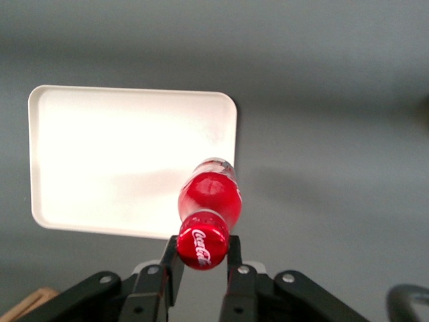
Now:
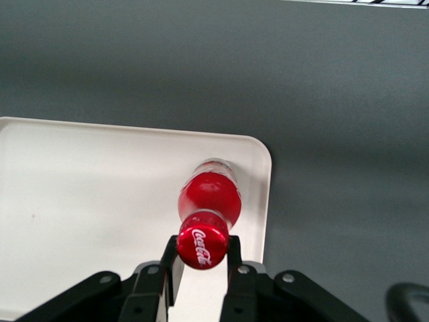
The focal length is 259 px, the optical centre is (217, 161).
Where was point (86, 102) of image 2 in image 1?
[101, 72]
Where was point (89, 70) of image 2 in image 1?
[102, 47]
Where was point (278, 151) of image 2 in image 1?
[243, 104]
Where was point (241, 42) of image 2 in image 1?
[214, 22]
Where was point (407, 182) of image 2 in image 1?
[337, 125]
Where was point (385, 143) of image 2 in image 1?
[321, 96]
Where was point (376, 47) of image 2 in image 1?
[315, 23]
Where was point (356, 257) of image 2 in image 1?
[300, 180]
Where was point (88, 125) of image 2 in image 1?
[104, 89]
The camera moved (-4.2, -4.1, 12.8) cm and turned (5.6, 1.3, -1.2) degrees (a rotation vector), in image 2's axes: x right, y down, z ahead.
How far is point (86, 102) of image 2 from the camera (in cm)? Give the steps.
Match in image 1: (101, 72)
Lens distortion: small
Corrected for the turn = (101, 72) rotated by (-5.6, -1.3, 1.2) degrees = (99, 96)
Shift in x = 99 − 86 = 13 px
Pixels from centre = 99 − 217 = -118 px
Depth = (focal length × move right − pixels from centre × move ahead) / shift = (259 × (-4.2) − (-118) × 12.8) / 13 = (-1087.8 − (-1510.4)) / 13 = 422.6 / 13 = 32.5 cm
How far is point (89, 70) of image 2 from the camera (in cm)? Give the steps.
Match in image 1: (102, 47)
Lens distortion: small
Corrected for the turn = (102, 47) rotated by (-5.6, -1.3, 1.2) degrees = (101, 73)
Shift in x = 101 − 89 = 12 px
Pixels from centre = 101 − 217 = -116 px
Depth = (focal length × move right − pixels from centre × move ahead) / shift = (259 × (-4.2) − (-116) × 12.8) / 12 = (-1087.8 − (-1484.8)) / 12 = 397 / 12 = 33.1 cm
